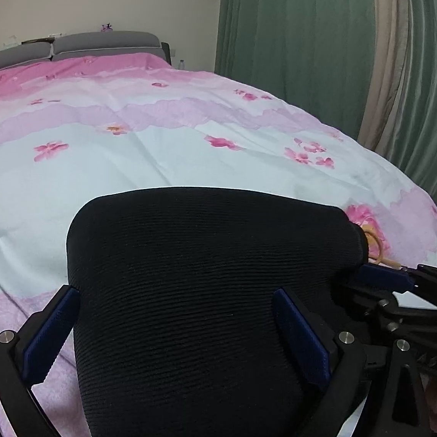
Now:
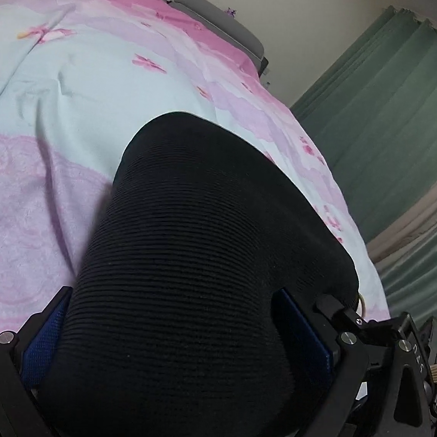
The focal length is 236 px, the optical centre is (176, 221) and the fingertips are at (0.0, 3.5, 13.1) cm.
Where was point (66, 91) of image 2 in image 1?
[1, 232]
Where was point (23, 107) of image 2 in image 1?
out of view
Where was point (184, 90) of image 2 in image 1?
[92, 148]
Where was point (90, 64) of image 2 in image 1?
[4, 192]
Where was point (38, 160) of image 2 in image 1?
[15, 312]
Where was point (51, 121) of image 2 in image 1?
[3, 274]
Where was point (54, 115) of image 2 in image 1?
[3, 264]
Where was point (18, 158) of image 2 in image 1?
[1, 319]
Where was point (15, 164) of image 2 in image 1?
[2, 326]
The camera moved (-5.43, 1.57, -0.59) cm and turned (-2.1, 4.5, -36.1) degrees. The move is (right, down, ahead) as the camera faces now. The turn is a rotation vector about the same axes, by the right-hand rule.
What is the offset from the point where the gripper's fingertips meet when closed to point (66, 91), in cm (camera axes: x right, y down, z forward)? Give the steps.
Same point in image 1: (1, 232)
Lens distortion: too large to triangulate
Estimated depth ≈ 17.1 cm
Right of the camera ≈ -9.8 cm
Down from the camera ≈ -11.7 cm
From the fingertips = (right, down, depth) − fingertips = (-9.8, -11.7, 17.1) − (0.0, 3.5, 13.1) = (-9.8, -15.2, 4.0) cm
Would closing now pinch that exact spot? no
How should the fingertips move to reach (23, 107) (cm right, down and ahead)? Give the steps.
Same point in image 1: out of view, so can't triangulate
Estimated depth ≈ 14.0 cm
Right of the camera ≈ -12.0 cm
Down from the camera ≈ -8.9 cm
From the fingertips = (right, down, depth) − fingertips = (-12.0, -8.9, 14.0) − (0.0, 3.5, 13.1) = (-12.0, -12.4, 0.9) cm
Would closing now pinch that exact spot? no
